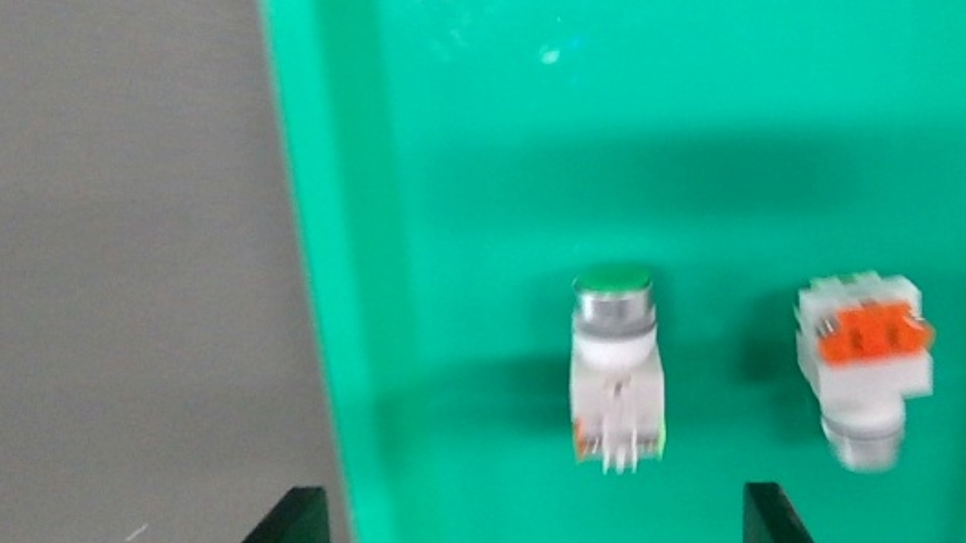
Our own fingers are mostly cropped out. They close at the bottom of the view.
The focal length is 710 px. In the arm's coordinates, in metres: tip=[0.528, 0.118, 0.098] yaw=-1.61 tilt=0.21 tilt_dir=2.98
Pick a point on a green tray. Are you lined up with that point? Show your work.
Green tray: pixel (754, 55)
Where the gripper would land: (562, 352)
Error right in the image: about 0.065 m
Error up in the image: about 0.105 m
Image right, in the arm's axes = (cos(yaw), sin(yaw)) = (cos(-1.61), sin(-1.61)) = (-0.039, -0.999)
Image up, in the arm's axes = (-sin(yaw), cos(yaw)) = (0.999, -0.039)
Move = error right * image right + error up * image up = 0.065 * (-0.039, -0.999) + 0.105 * (0.999, -0.039) = (0.102, -0.069) m
Goal = tip + move = (0.528, 0.118) + (0.102, -0.069) = (0.630, 0.049) m
Distance to move = sqrt(0.102^2 + (-0.069)^2) = 0.123 m
Lined up (within 0.02 m)? 0.123 >= 0.02, so no
